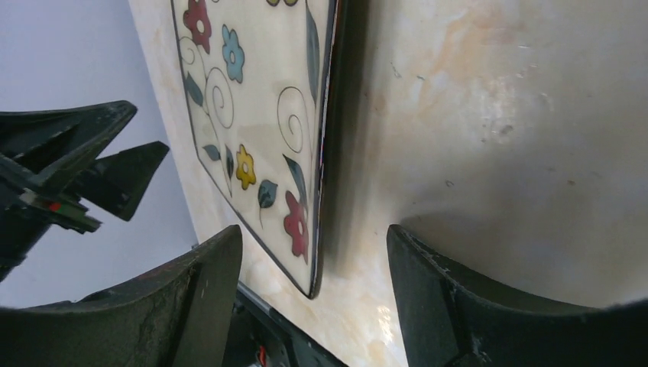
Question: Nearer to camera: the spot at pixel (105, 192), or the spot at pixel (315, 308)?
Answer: spot at pixel (315, 308)

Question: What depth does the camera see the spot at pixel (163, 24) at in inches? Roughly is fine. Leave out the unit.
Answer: 15

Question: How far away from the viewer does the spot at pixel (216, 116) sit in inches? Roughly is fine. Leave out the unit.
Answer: 11

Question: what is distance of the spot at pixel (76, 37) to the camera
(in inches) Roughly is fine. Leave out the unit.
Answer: 21

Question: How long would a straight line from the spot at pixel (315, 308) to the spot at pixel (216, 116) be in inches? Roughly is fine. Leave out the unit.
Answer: 7

